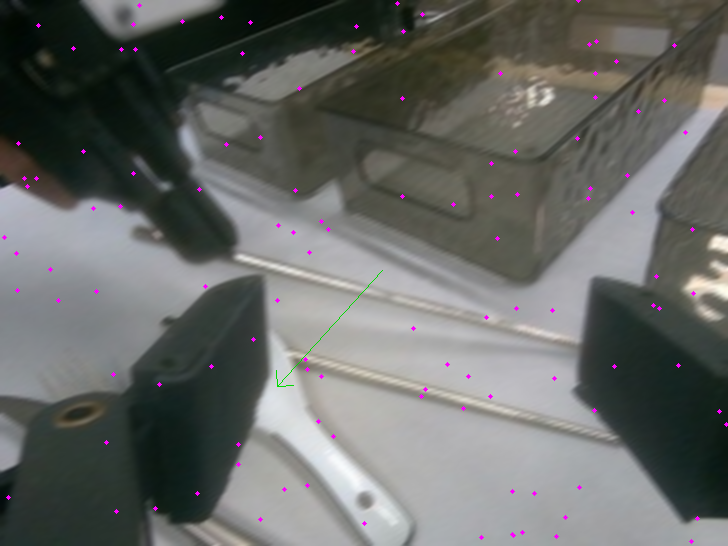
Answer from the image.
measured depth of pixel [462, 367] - 0.23 m
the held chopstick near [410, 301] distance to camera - 0.27 m
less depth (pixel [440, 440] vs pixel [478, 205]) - pixel [440, 440]
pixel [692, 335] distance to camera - 0.08 m
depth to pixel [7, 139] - 0.19 m
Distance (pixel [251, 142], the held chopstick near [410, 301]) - 0.18 m
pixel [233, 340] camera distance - 0.08 m
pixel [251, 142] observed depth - 0.37 m
